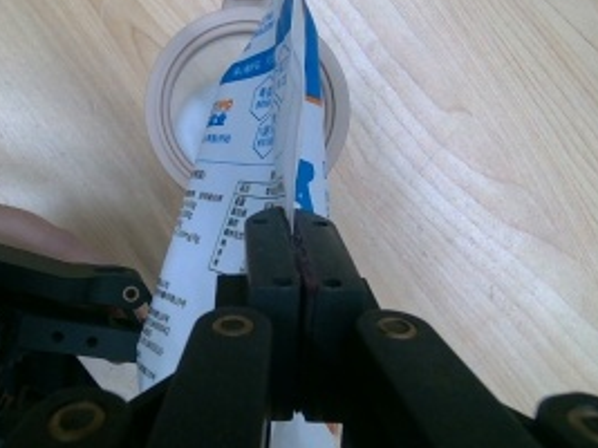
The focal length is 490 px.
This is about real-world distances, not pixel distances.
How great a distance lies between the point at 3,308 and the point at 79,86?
0.577 ft

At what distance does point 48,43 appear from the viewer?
26.2 cm

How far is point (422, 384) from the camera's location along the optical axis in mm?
63

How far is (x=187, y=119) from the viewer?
185 mm

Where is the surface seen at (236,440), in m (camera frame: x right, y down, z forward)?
(-0.007, 0.023, 0.051)

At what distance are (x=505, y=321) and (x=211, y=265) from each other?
22.2cm

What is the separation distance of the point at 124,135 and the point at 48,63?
5.9cm

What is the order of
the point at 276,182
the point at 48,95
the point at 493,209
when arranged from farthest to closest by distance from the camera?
1. the point at 493,209
2. the point at 48,95
3. the point at 276,182

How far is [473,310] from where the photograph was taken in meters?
0.299

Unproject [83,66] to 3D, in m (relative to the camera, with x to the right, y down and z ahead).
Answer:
(-0.122, -0.090, 0.265)

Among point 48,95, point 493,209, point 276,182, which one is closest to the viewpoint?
point 276,182

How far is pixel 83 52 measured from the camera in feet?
0.871

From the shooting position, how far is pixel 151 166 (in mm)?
271

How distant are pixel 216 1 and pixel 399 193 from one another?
0.153 metres

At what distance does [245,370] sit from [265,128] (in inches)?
3.72

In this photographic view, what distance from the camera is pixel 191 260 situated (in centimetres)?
14.8

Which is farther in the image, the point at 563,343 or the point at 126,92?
the point at 563,343

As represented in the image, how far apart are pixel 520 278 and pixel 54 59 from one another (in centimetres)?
29.9

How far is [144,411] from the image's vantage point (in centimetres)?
6.0

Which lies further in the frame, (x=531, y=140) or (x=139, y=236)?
(x=531, y=140)

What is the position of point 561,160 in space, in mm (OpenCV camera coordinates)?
(153, -38, 306)

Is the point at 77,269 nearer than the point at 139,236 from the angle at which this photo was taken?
Yes

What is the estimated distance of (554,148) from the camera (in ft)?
1.002
